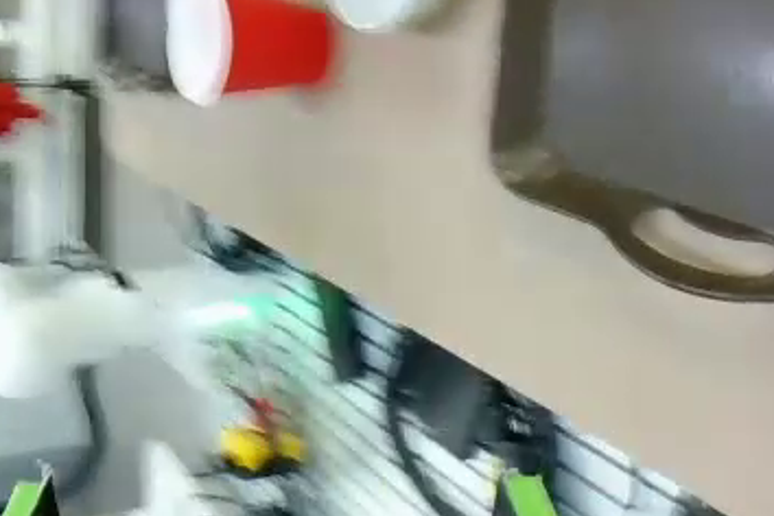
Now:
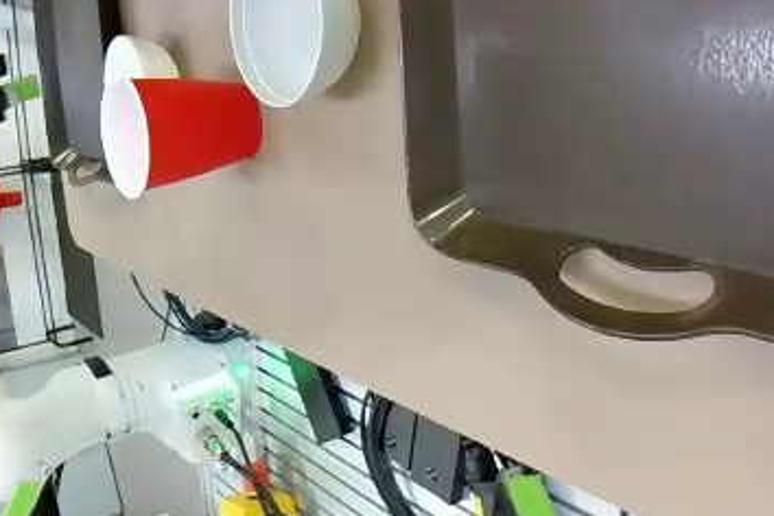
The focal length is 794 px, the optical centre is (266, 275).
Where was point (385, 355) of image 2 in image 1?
[432, 293]
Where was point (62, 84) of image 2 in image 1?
out of view
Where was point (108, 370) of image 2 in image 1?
[127, 283]
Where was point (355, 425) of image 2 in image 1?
[370, 371]
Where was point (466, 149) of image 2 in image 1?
[551, 97]
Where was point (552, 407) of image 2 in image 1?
[598, 361]
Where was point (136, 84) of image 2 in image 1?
out of view
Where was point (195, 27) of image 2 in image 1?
out of view
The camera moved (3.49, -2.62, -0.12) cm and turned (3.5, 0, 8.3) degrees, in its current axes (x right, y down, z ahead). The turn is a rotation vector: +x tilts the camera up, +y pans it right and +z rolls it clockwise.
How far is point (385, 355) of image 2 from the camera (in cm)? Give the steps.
Match in image 1: (432, 293)
Lens distortion: small
Without the rotation = (432, 293) rotated by (-3.5, 0, -8.3) degrees = (437, 317)
Parallax in x = 437 - 385 = 52 px
Pixels from centre = 437 - 266 = 171 px
Depth = (focal length × move right - pixels from centre × move ahead) / parallax = (794 × 3.49 - 171 × (-0.12)) / 52 = (2771.06 - (-20.52)) / 52 = 2791.58 / 52 = 53.7 cm
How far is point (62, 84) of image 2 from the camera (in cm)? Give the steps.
Match in image 1: out of view, so can't triangulate
Depth by eye ≈ 103.1 cm
